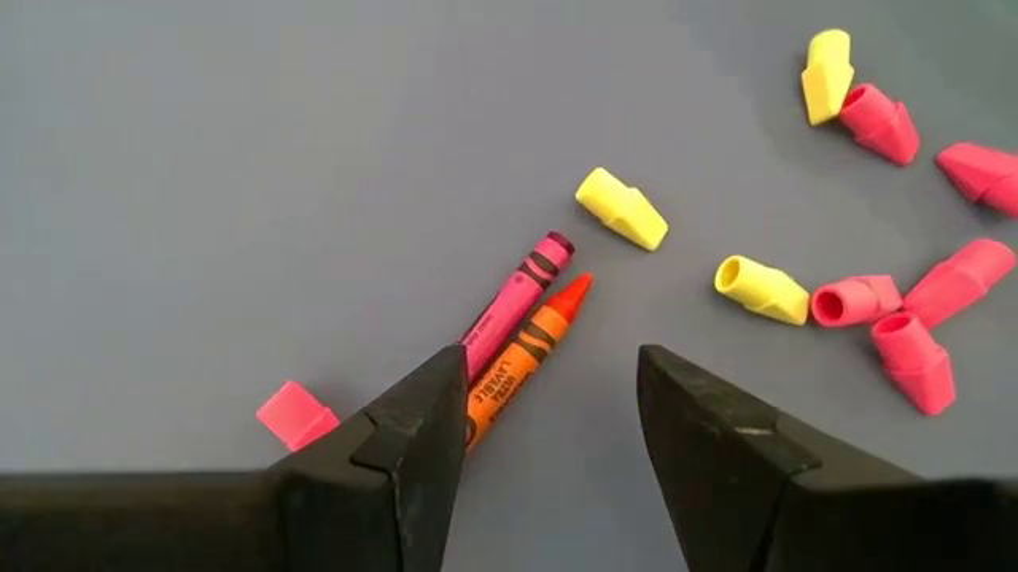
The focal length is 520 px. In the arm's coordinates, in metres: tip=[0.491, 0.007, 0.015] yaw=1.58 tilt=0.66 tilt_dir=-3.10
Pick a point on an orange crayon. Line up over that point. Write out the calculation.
Orange crayon: at (546, 328)
Spot straight below the gripper: (553, 381)
Error right in the picture ≈ -0.002 m
Error up in the picture ≈ 0.012 m
Picture right, in the arm's axes = (cos(yaw), sin(yaw)) = (cos(1.58), sin(1.58)) = (-0.009, 1.000)
Picture up, in the arm's axes = (-sin(yaw), cos(yaw)) = (-1.000, -0.009)
Move = error right * picture right + error up * picture up = -0.002 * (-0.009, 1.000) + 0.012 * (-1.000, -0.009) = (-0.012, -0.002) m
Target = tip + move = (0.491, 0.007) + (-0.012, -0.002) = (0.479, 0.005) m
Length of the move = sqrt((-0.012)^2 + (-0.002)^2) = 0.012 m
Lined up already (within 0.02 m)? 0.012 < 0.02, so yes
